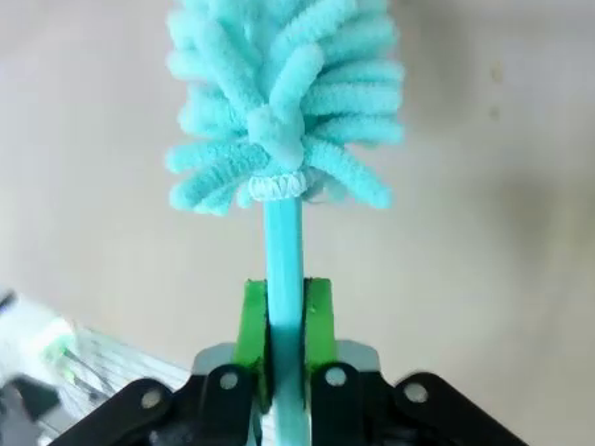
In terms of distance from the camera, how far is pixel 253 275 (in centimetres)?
36.9

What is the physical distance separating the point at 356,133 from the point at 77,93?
35.4 cm

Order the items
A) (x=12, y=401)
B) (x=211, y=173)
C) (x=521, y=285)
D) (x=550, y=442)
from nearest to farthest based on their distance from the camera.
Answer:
1. (x=211, y=173)
2. (x=521, y=285)
3. (x=550, y=442)
4. (x=12, y=401)

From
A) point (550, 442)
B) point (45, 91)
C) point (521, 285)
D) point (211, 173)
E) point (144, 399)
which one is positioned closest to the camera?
point (144, 399)

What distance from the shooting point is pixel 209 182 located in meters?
0.120

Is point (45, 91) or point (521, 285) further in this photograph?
point (45, 91)

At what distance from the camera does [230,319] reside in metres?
0.403

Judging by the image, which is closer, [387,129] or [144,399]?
[144,399]

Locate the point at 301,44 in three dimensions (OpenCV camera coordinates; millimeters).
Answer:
(1, -43, 108)

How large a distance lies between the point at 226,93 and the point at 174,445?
0.085m

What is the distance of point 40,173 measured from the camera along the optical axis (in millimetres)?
463

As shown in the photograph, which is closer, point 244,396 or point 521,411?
point 244,396

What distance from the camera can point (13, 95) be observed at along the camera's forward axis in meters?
0.438

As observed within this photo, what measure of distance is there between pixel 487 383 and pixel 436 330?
58 mm

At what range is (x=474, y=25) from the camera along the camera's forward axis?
23.0cm

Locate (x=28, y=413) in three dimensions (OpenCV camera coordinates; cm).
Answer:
(-127.3, 93.7, 191.3)

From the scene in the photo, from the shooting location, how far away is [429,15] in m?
0.239

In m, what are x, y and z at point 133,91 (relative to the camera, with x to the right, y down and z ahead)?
(-0.130, -0.104, 0.356)

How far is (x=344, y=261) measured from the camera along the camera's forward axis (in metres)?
0.327

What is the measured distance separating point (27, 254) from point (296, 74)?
0.562 metres

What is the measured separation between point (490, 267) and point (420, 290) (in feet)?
0.167

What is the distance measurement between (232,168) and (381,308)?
23.3 centimetres

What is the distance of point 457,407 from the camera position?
0.306 feet
